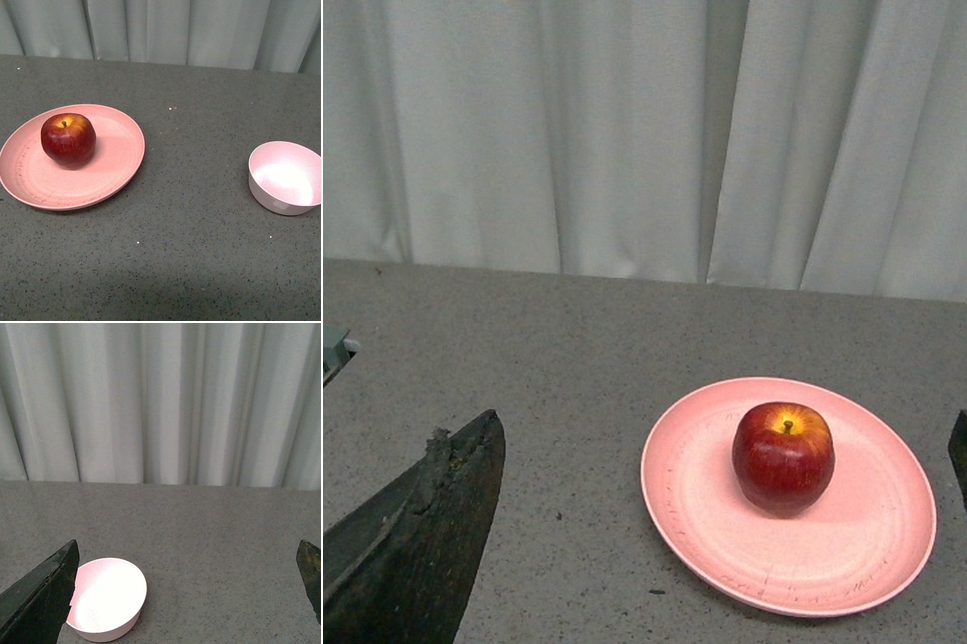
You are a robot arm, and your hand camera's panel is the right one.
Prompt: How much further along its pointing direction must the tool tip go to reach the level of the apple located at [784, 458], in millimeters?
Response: Around 203 millimeters to go.

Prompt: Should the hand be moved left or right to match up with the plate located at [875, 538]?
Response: Confirmed: right.

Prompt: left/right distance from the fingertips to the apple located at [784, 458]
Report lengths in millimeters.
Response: 70 millimeters to the right, roughly.

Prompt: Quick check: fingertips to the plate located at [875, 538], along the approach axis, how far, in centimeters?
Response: Looks like 18.8 centimeters.

